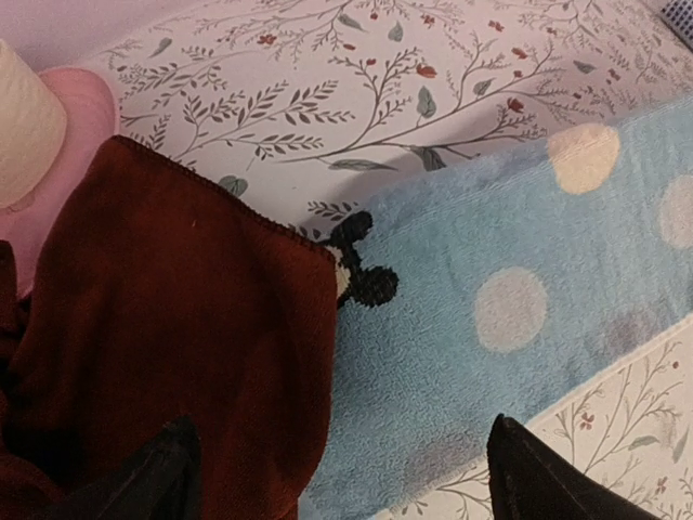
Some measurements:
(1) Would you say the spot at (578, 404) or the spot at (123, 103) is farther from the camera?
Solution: The spot at (123, 103) is farther.
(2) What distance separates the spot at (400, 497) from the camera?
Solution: 161 mm or so.
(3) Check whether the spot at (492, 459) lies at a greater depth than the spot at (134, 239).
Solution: No.
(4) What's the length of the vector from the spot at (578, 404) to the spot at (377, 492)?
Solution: Close to 130 mm.
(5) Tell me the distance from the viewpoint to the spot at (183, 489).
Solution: Its depth is about 80 mm.
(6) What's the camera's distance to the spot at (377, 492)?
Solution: It's roughly 161 mm from the lens.
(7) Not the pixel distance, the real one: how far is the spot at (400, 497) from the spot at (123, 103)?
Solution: I get 317 mm.
